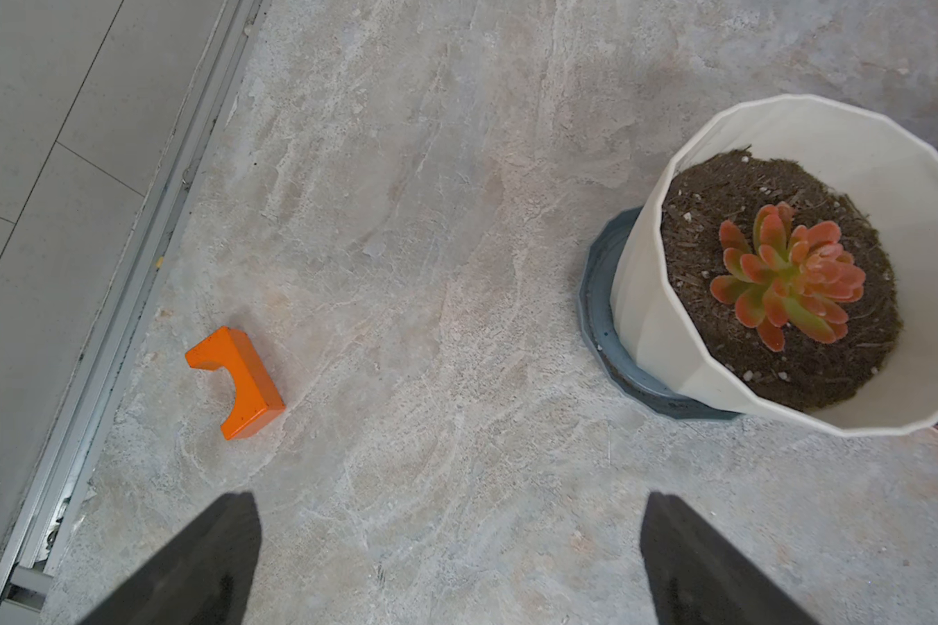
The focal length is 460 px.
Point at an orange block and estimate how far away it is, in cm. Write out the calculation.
Pixel: (242, 376)
Edge pixels: (211, 334), (259, 430)
Size in the image = sqrt((259 - 211)**2 + (430 - 334)**2) = 107 px
Physical size ~ 6.4 cm
Depth = focal length * physical size / size in the image = 460 * 6.4 / 107 = 27.5 cm
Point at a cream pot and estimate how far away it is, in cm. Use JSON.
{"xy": [928, 213], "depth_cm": 20.8}
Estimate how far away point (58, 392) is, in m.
0.342
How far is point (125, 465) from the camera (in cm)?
30.2
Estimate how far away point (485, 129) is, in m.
0.359
